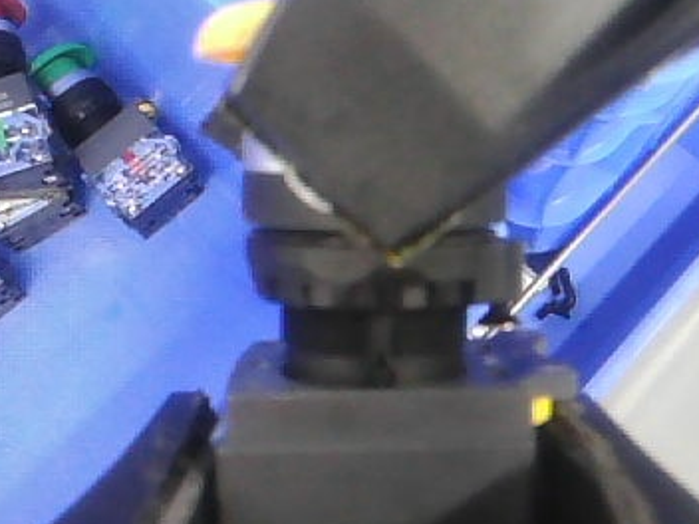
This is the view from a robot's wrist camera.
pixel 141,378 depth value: 38.8cm
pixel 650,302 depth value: 87.2cm
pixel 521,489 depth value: 9.6cm
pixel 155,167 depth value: 38.2cm
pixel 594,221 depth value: 41.0cm
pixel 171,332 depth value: 39.2cm
